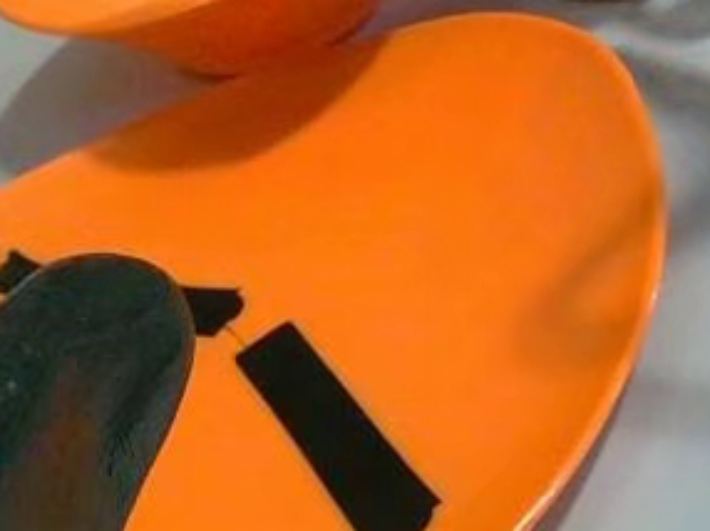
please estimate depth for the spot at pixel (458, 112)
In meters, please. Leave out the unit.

0.295

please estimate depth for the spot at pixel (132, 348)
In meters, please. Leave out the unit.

0.089

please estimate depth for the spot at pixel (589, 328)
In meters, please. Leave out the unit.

0.213

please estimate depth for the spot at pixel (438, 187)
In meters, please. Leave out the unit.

0.275

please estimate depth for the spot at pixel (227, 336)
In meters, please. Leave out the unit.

0.260

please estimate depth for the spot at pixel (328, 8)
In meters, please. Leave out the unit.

0.332

